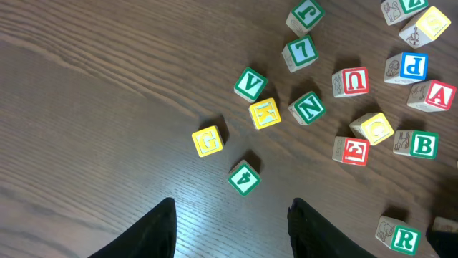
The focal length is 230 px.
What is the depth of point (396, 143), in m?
0.292
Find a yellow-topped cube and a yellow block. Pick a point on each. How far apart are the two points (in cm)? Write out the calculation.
Yellow-topped cube: at (371, 128), depth ≈ 27.0 cm
Yellow block: at (205, 137), depth ≈ 27.6 cm
Offset across the image ≈ 19.4 cm
Depth offset = 27.6 - 27.0 = 0.6 cm
Straight-line distance = √(offset across the image² + depth offset²) = √(19.4² + 0.6²) = 19.4 cm
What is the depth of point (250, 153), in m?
0.304
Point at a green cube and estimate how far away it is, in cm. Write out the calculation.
Pixel: (244, 179)
Opposite edges: (234, 168), (253, 188)
Apparent size = √((253 - 234)² + (188 - 168)²) = 28 px
True size ≈ 3.3 cm
Distance from the camera = focal length · true size / apparent size = 230 · 3.3 / 28 = 27.1 cm
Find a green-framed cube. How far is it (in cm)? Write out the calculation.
Pixel: (252, 82)
Opposite edges: (242, 96), (258, 73)
Apparent size = √((258 - 242)² + (96 - 73)²) = 28 px
True size ≈ 3.3 cm
Distance from the camera = focal length · true size / apparent size = 230 · 3.3 / 28 = 27.1 cm
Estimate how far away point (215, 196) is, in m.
0.307
